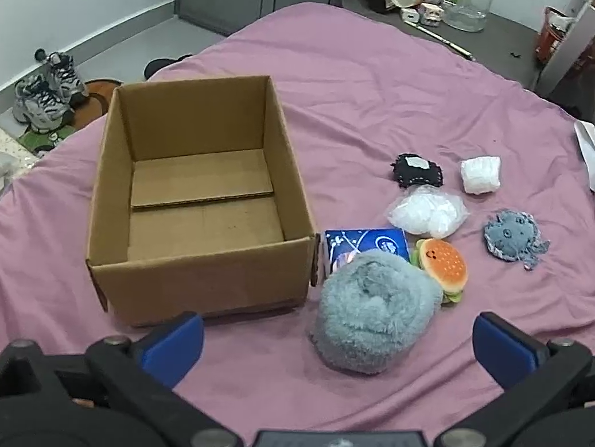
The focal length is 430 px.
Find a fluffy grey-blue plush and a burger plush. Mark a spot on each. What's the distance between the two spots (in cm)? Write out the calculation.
Fluffy grey-blue plush: at (373, 311), depth ≈ 27.5 cm
Burger plush: at (444, 267), depth ≈ 34.3 cm
Gap across the image ≈ 6.7 cm
Depth gap = 34.3 − 27.5 = 6.8 cm
Straight-line distance = √(gap across the image² + depth gap²) = √(6.7² + 6.8²) = 9.5 cm
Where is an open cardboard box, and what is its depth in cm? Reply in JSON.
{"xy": [197, 199], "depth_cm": 37.8}
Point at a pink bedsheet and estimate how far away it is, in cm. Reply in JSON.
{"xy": [401, 73], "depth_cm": 60.1}
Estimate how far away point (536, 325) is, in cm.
32.8
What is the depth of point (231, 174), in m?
0.411
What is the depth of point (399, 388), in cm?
29.5
